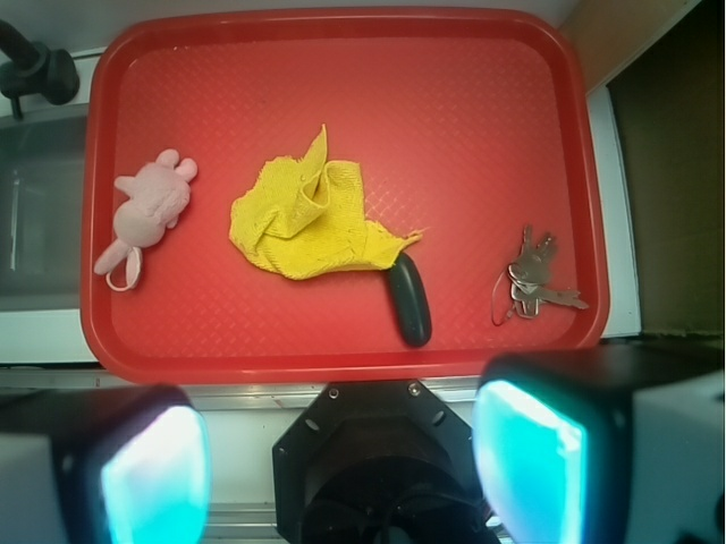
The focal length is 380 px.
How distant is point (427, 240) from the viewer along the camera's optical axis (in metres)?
0.30

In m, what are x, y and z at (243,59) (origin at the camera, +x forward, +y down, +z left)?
(0.312, -0.187, 0.087)

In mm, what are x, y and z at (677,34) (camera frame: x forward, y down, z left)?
(238, -181, -248)

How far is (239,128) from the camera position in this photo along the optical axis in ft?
1.00

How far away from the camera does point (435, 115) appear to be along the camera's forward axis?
30.9cm

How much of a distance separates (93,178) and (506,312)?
349 millimetres

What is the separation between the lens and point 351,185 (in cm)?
29.1

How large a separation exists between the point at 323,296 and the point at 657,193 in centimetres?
27.7

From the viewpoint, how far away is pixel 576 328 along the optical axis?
0.29m

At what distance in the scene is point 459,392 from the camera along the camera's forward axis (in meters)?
0.29

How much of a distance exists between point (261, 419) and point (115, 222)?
0.19m

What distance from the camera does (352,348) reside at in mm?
293

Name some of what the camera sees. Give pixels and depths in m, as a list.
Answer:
- red tray [342,68]: 0.312 m
- dark handle [408,299]: 0.283 m
- silver keys [532,275]: 0.289 m

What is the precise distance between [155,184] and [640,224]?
39.1 centimetres

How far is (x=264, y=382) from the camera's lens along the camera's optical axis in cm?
27.9
